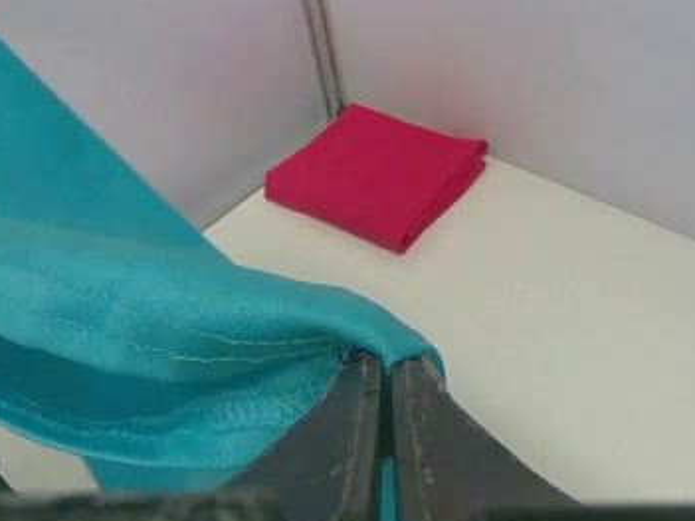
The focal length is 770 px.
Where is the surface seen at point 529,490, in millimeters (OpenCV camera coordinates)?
(19, 24, 77)

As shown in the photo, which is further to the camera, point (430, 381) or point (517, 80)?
point (517, 80)

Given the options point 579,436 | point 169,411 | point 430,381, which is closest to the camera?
point 430,381

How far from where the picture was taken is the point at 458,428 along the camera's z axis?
94 mm

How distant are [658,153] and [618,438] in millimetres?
338

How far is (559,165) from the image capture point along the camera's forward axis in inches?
39.09

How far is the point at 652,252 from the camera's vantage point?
3.027ft

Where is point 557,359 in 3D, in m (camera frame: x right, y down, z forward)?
(0.232, 0.110, 0.832)

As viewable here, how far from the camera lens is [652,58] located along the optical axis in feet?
2.634

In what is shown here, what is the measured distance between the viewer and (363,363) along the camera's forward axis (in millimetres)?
125

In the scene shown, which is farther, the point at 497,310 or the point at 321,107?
the point at 321,107

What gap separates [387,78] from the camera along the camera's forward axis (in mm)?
1132

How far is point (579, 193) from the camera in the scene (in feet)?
3.312

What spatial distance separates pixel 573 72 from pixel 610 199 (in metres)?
0.178

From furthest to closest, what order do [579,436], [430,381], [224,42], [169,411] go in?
[224,42] → [579,436] → [169,411] → [430,381]

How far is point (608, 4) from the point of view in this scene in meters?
0.800

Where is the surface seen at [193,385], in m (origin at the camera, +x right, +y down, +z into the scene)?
(-0.030, 0.025, 0.152)

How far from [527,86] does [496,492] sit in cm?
93.0

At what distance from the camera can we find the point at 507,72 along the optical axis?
95.9 cm

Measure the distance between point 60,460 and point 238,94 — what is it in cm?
56.4

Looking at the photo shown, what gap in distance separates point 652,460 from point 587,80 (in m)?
0.435

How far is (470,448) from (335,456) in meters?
0.016
